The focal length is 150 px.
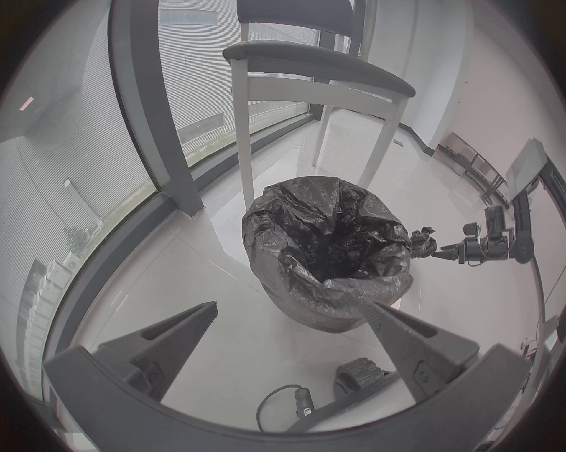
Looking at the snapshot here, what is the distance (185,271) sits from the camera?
0.38 meters

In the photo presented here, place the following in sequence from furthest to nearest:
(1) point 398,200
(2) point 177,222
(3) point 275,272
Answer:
(1) point 398,200
(2) point 177,222
(3) point 275,272

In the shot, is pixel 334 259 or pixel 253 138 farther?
pixel 253 138

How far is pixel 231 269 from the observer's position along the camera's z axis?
0.40 meters

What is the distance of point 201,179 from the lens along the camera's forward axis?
0.55 meters

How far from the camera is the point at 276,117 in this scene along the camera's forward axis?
0.87m

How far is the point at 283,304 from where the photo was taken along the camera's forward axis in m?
0.17

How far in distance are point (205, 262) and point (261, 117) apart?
2.684 feet

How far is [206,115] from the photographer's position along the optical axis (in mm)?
499

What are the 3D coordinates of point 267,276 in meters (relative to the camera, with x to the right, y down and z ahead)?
(-0.016, 0.053, 0.158)

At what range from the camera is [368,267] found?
23.4 centimetres

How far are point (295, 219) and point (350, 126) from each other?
159.6cm

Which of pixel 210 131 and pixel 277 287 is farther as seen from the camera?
pixel 210 131

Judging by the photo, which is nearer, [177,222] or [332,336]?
[332,336]

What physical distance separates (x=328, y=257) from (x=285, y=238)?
0.546ft

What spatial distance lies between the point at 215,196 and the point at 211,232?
0.552 ft

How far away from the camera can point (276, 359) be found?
27.8 cm

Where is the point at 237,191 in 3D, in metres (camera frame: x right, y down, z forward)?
(-0.178, -0.135, 0.574)

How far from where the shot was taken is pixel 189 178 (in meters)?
0.42

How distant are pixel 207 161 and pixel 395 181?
1.02 m

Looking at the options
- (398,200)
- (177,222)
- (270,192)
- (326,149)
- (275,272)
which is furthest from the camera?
(326,149)

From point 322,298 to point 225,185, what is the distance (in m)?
0.58

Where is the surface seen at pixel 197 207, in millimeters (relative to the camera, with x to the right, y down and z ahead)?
(-308, -66, 500)
